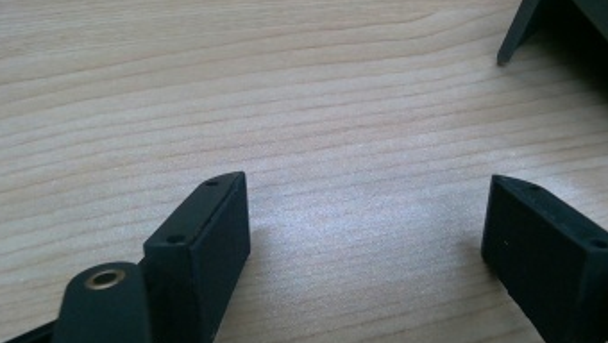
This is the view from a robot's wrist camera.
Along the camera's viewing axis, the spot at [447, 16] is 0.154 meters out.
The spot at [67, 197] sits 0.121 meters from the camera.
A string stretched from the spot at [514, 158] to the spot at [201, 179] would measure 0.098 meters.
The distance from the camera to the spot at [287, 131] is 0.129 meters.
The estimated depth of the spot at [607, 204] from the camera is 0.109 meters.
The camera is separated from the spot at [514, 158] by 0.119 meters.
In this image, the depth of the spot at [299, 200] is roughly 0.116 meters.
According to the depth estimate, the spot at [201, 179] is 0.121 meters from the camera.
